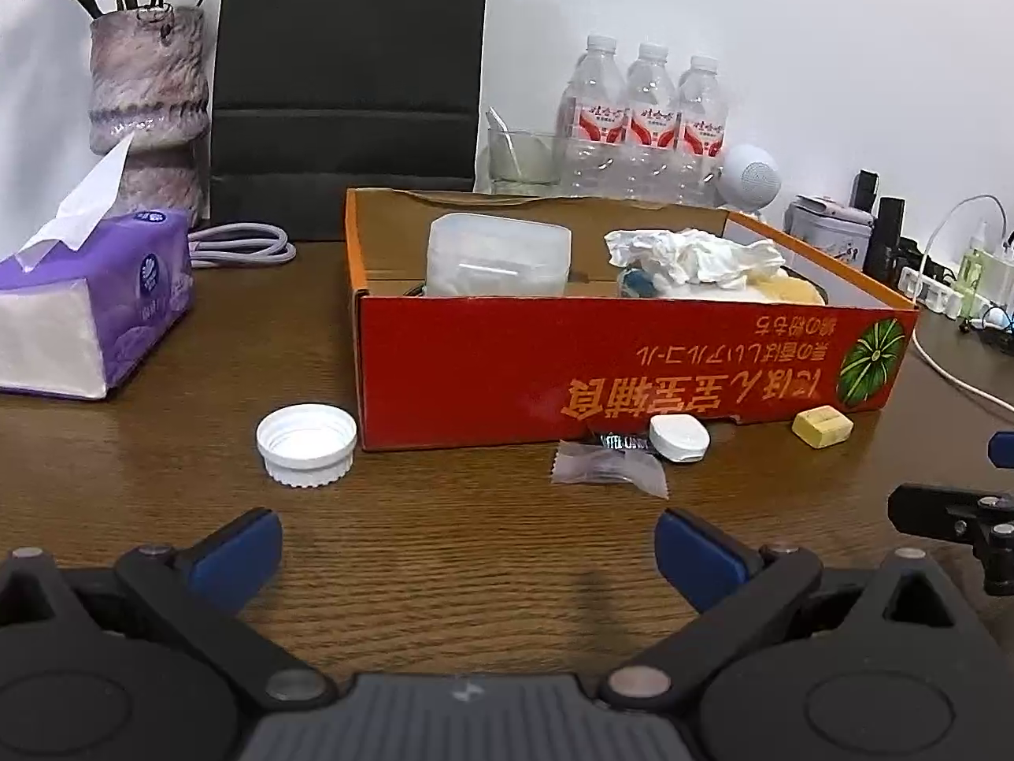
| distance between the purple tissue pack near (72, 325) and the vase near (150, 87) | 35 centimetres |
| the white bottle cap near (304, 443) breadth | 4 centimetres |
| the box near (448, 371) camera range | 24 centimetres |
